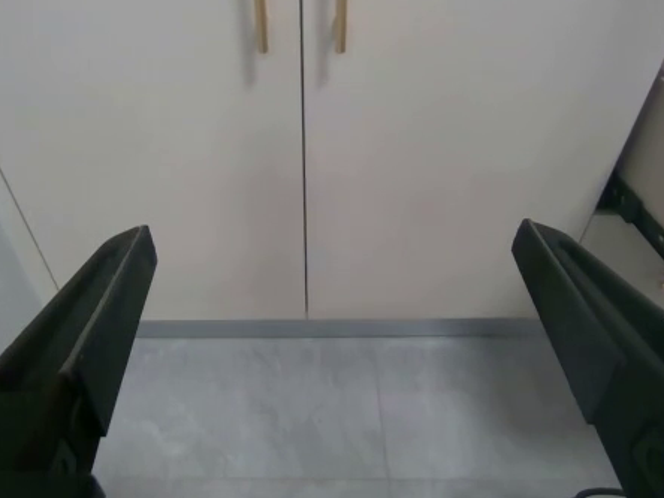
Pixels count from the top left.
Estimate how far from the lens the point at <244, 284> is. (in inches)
The depth is 30.8 in.
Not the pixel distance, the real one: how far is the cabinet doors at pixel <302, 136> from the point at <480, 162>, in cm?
Approximately 23.4 cm.
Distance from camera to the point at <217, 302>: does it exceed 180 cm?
no
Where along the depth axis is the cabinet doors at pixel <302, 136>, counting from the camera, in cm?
Roughly 60.5 cm from the viewpoint.
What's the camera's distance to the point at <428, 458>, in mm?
The depth is 805 mm.
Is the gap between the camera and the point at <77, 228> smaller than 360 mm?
no
